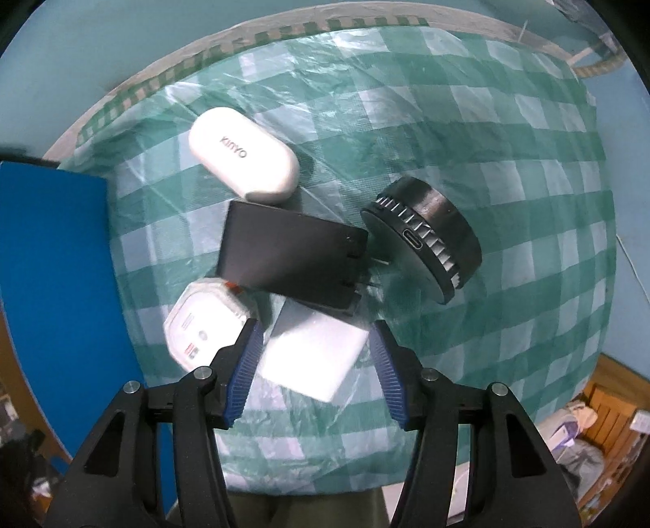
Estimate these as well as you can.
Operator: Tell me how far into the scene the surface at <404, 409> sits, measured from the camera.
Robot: 63 millimetres
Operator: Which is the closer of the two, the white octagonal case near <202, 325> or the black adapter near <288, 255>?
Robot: the black adapter
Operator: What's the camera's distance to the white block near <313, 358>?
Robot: 125 millimetres
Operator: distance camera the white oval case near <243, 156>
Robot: 117 millimetres
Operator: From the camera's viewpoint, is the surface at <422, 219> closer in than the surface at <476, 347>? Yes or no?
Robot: yes
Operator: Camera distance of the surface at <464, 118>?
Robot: 127 millimetres
